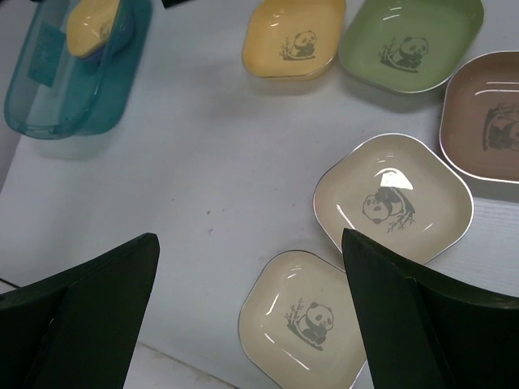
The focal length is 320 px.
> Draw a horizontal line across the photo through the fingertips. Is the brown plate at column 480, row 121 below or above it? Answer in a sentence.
In the photo, the brown plate at column 480, row 121 is above the fingertips.
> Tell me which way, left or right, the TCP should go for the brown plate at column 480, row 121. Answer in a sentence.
That's right.
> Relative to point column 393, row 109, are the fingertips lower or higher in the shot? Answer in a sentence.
In the shot, the fingertips appear lower than point column 393, row 109.
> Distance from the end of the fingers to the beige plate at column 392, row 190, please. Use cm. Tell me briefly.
approx 27.6 cm
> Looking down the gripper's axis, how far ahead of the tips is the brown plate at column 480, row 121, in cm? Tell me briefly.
21.0 cm along the approach axis.
